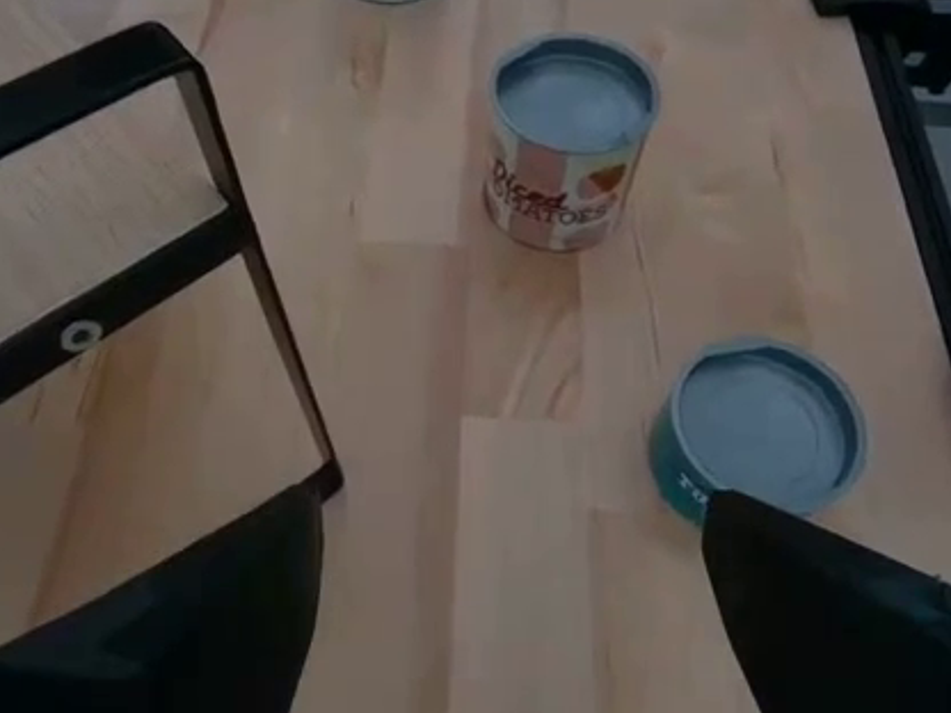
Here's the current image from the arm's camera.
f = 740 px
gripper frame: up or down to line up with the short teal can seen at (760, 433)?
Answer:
down
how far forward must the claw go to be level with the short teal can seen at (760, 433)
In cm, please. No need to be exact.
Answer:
13 cm
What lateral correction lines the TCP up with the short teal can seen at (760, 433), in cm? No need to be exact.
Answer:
right 9 cm
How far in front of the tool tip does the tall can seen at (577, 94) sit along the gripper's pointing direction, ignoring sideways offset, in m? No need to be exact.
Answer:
0.21 m
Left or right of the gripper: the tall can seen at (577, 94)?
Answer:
right
